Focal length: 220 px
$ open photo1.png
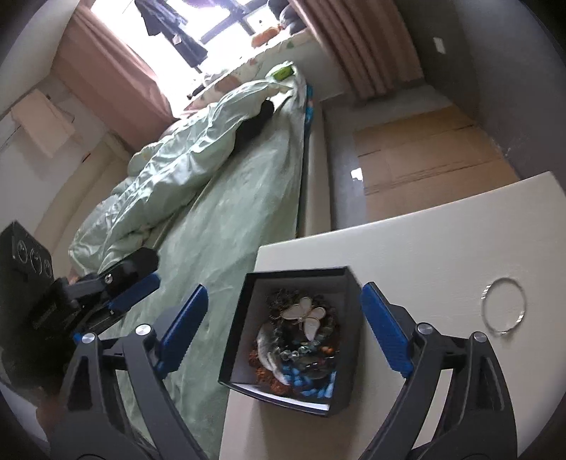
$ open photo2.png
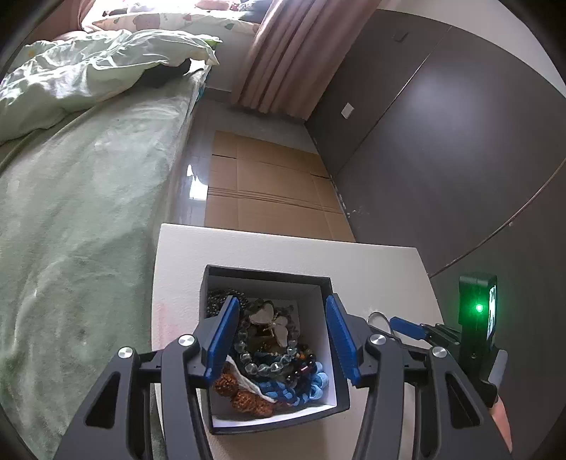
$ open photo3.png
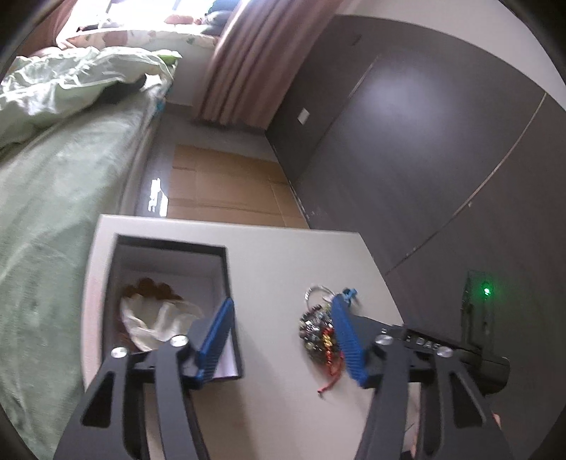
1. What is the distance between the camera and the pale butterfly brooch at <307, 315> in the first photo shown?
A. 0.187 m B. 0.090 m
A. 0.187 m
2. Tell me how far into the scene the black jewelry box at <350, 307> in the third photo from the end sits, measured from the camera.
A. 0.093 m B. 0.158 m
B. 0.158 m
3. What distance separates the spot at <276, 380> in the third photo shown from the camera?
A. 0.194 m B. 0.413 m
A. 0.194 m
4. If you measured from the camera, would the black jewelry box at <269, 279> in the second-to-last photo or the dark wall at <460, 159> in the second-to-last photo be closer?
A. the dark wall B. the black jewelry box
B. the black jewelry box
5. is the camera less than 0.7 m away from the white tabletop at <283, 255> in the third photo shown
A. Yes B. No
A. Yes
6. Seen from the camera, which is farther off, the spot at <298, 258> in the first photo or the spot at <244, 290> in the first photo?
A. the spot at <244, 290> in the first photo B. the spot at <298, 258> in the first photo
B. the spot at <298, 258> in the first photo
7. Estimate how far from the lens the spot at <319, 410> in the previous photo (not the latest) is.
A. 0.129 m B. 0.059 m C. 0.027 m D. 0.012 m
A. 0.129 m
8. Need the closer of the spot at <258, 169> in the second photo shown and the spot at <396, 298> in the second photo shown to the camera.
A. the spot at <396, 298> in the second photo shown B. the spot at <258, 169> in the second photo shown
A. the spot at <396, 298> in the second photo shown
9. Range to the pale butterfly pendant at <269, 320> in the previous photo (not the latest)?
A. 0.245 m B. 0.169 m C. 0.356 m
B. 0.169 m
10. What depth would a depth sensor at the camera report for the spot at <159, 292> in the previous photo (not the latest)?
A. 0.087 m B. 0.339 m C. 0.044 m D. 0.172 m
D. 0.172 m
